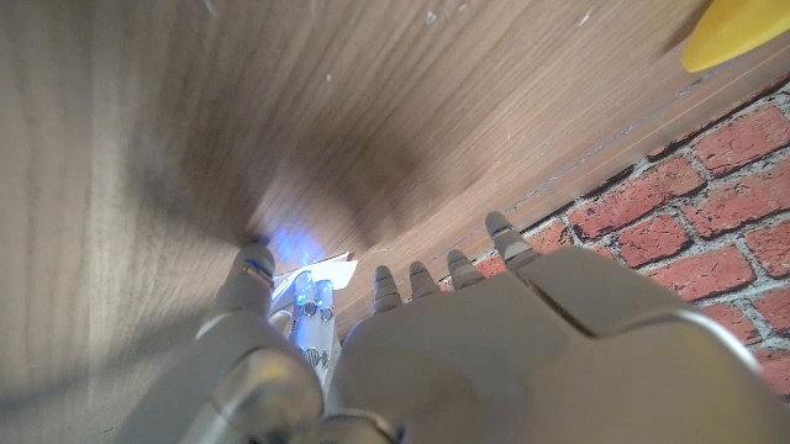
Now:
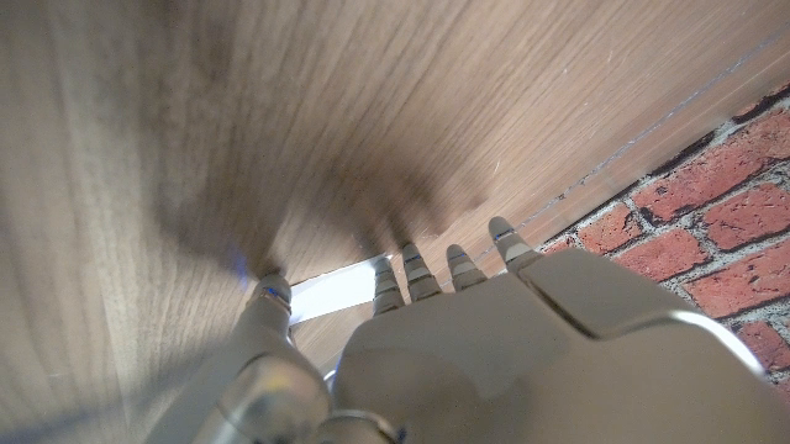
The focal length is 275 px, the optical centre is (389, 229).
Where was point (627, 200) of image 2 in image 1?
[564, 217]
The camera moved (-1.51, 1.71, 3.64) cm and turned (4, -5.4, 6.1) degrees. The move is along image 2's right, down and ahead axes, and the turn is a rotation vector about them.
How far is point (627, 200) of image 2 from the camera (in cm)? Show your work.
Same point in image 1: (564, 217)
Lens distortion: small
Without the rotation = (564, 217) rotated by (-4, 5.4, -6.1) degrees = (601, 215)
Disparity in x = 601 - 627 = -26 px
Pixels from centre = 601 - 389 = 212 px
Depth = (focal length × move right - pixels from centre × move ahead) / disparity = (275 × (-1.51) - 212 × 3.64) / (-26) = (-415.25 - 771.68) / (-26) = -1186.93 / (-26) = 45.7 cm
